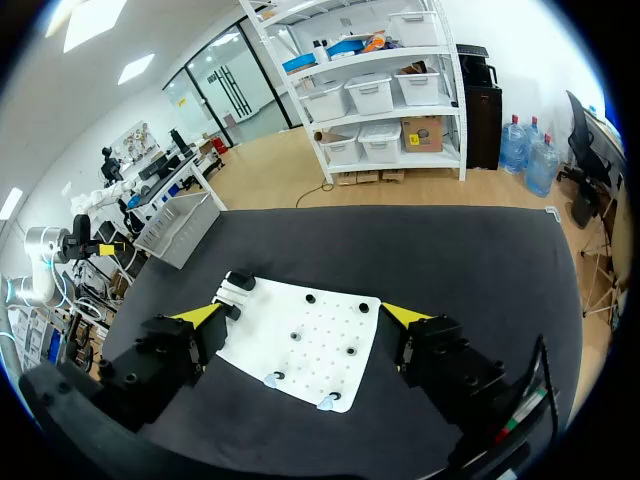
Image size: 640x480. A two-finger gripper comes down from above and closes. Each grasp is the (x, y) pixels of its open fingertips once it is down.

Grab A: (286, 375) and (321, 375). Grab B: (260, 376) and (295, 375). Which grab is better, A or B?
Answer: B

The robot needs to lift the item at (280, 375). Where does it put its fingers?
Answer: [[260, 386], [296, 372]]

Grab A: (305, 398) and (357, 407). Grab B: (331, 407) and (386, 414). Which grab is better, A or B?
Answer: A

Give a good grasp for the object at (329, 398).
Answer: [[319, 394], [345, 406]]

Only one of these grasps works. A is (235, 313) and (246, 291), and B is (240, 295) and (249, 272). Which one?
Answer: B

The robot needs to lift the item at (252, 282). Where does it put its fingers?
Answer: [[226, 286], [261, 289]]

